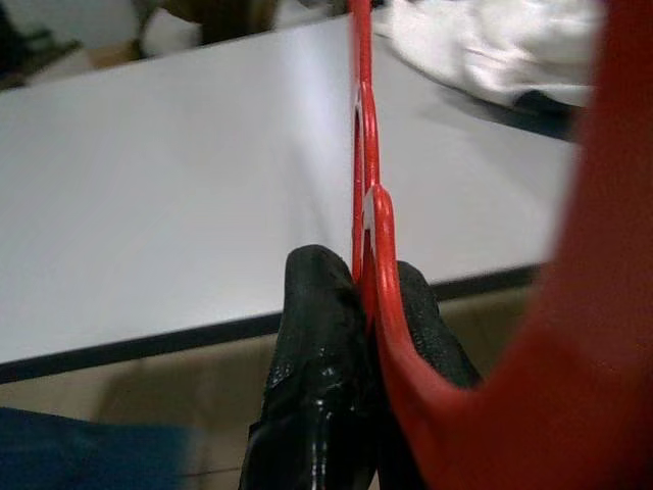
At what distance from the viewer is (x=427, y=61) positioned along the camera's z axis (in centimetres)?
40.7

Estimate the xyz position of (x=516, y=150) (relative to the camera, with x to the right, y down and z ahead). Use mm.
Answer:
(121, -57, 264)

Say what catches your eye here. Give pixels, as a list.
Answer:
- red hanger (364, 153)

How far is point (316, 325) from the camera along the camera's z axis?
0.065m

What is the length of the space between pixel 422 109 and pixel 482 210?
0.142 metres

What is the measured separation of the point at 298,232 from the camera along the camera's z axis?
0.237m

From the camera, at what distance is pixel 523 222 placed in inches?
8.41

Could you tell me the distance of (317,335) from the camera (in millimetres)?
64

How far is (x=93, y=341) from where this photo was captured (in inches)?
7.79

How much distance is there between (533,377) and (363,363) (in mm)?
25

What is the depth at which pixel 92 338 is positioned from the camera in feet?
0.653

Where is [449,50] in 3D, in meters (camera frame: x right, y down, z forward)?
(0.122, -0.189, 0.413)

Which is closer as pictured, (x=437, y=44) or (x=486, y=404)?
(x=486, y=404)

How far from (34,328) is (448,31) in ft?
1.528

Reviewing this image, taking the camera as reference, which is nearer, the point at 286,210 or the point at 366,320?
the point at 366,320

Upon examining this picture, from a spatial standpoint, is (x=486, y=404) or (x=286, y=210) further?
(x=286, y=210)

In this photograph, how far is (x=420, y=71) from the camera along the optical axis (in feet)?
1.331

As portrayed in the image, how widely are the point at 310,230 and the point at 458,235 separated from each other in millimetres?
80
